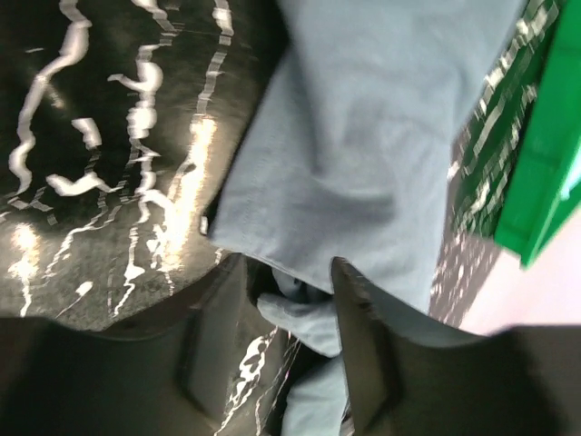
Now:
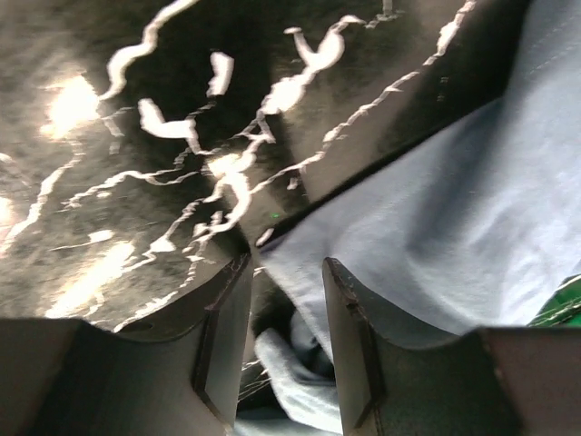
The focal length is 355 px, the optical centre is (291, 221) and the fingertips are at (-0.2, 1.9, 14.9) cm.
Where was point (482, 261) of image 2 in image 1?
[356, 149]
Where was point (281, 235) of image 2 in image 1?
[214, 216]
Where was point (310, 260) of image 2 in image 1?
[247, 222]
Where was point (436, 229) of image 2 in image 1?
[315, 147]
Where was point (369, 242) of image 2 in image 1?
[282, 185]
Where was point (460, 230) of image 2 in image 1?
[325, 137]
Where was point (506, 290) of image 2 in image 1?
[392, 159]
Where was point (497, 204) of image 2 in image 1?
[336, 104]
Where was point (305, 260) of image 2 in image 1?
[243, 224]
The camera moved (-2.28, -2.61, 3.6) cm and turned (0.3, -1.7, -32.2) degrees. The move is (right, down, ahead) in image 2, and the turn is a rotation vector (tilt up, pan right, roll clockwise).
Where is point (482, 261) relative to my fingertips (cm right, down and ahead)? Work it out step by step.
Same point in image 1: (356, 149)
Lens distortion: small
Without the rotation = (356, 149) rotated by (-0.3, 1.7, 32.2) degrees = (394, 199)
Shift in x = 394 - 482 = -88 px
Pixels from centre = 394 - 291 = 103 px
Depth = (focal length * move right - pixels from centre * move ahead) / shift = (355 * (-2.28) - 103 * 3.6) / (-88) = (-809.4 - 370.8) / (-88) = -1180.2 / (-88) = 13.4 cm
Right of the camera = (x - centre x) * depth / focal length = (482 - 291) * 13.4 / 355 = 7.2 cm
Down from the camera = (y - centre y) * depth / focal length = (261 - 221) * 13.4 / 355 = 1.5 cm
Offset = (right, down, depth) - fingertips = (7.2, 1.5, 13.4) - (-0.2, 1.9, 14.9) = (7.4, -0.4, -1.5) cm
Would closing now pinch that exact spot? no
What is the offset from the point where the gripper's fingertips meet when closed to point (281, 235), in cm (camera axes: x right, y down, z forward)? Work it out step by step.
Same point in image 1: (214, 216)
Lens distortion: small
Without the rotation = (214, 216) rotated by (-0.3, 1.7, 32.2) degrees = (238, 181)
Shift in y = 181 - 235 = -54 px
Pixels from centre = 181 - 221 = -40 px
Depth = (focal length * move down - pixels from centre * move ahead) / shift = (355 * (-2.61) - (-40) * 3.6) / (-54) = (-926.55 - (-144)) / (-54) = -782.55 / (-54) = 14.5 cm
Right of the camera = (x - centre x) * depth / focal length = (281 - 291) * 14.5 / 355 = -0.4 cm
Down from the camera = (y - centre y) * depth / focal length = (235 - 221) * 14.5 / 355 = 0.6 cm
Offset = (right, down, depth) - fingertips = (-0.4, 0.6, 14.5) - (-0.2, 1.9, 14.9) = (-0.2, -1.3, -0.4) cm
Would closing now pinch that exact spot? maybe
